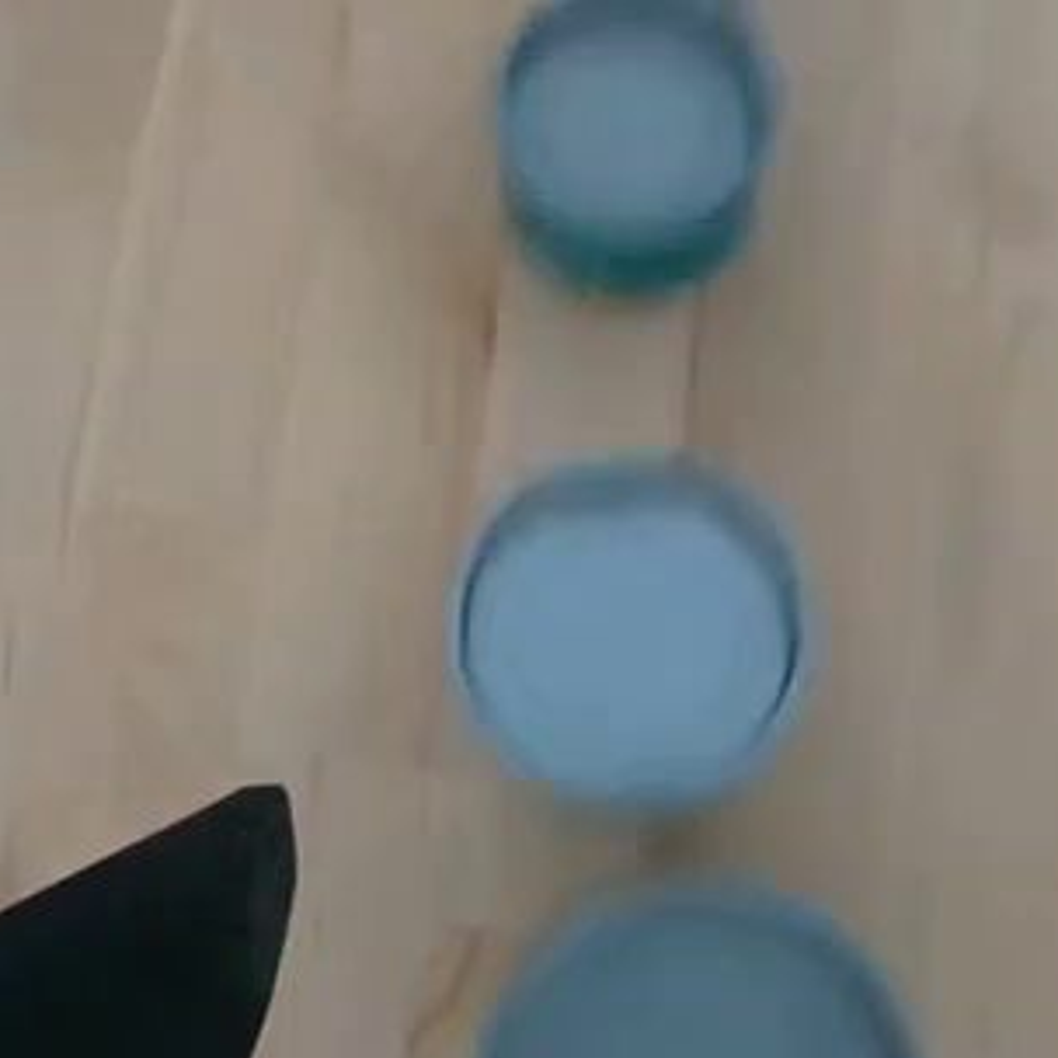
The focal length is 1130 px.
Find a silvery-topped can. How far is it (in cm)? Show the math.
Pixel: (635, 120)
Edges: (502, 147), (770, 147)
Span in pixels = 770 - 502 = 268 px
Real span: about 5.8 cm
Distance = focal length * real span / span in pixels = 1130 * 5.8 / 268 = 24.5 cm
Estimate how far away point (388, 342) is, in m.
0.267
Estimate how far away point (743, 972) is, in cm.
16.4
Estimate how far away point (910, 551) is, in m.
0.258
